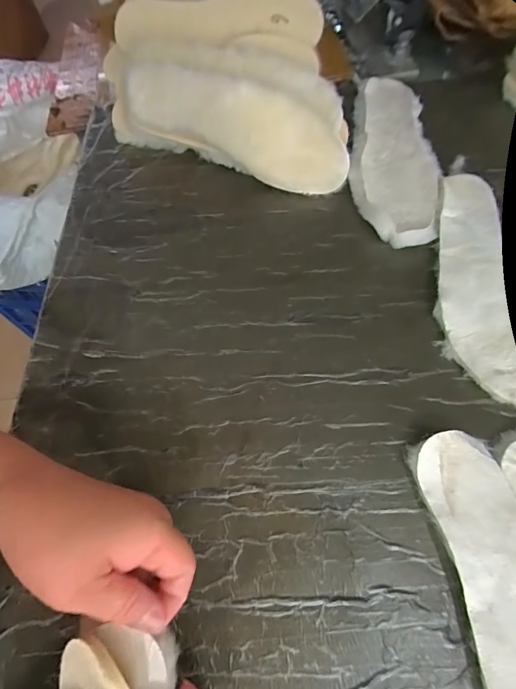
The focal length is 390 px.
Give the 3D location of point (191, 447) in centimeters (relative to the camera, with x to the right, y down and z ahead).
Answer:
(-5.9, 9.2, 34.5)

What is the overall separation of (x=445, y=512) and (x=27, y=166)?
1.087 m

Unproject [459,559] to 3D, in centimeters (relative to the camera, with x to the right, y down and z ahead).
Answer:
(14.9, 15.9, 28.7)

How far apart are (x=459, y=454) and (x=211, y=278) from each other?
11.64 inches

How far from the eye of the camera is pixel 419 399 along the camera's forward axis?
36.1 cm

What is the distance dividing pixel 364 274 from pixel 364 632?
1.052 ft

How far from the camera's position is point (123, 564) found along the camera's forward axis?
213 mm

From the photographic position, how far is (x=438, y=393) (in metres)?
0.363

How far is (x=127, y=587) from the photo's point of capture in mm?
213

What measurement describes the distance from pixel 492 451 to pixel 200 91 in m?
0.483

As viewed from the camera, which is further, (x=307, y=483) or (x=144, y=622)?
(x=307, y=483)

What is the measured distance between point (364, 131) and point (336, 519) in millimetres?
450

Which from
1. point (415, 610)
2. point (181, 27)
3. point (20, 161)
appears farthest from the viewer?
point (20, 161)

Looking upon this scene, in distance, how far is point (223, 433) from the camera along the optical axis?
35.1cm

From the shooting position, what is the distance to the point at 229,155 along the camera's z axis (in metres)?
0.477

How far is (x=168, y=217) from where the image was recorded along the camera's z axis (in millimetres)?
472

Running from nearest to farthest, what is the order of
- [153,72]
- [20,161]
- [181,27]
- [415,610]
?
[415,610] < [153,72] < [181,27] < [20,161]

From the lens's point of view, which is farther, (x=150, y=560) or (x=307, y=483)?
(x=307, y=483)

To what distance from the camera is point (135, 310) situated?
41.2cm

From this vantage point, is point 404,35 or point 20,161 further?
point 20,161

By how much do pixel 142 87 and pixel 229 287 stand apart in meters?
0.262

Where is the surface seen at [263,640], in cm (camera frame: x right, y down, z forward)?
(0.4, 21.6, 28.3)

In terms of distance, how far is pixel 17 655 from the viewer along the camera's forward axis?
10.93 inches
